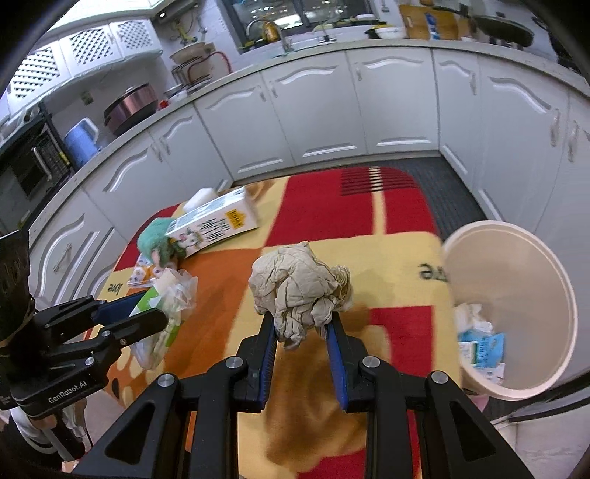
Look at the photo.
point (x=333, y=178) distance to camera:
0.310m
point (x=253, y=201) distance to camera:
0.333m
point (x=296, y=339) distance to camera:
0.098m
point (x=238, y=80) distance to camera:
0.904m
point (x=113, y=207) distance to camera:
0.621m
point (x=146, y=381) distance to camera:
0.186m
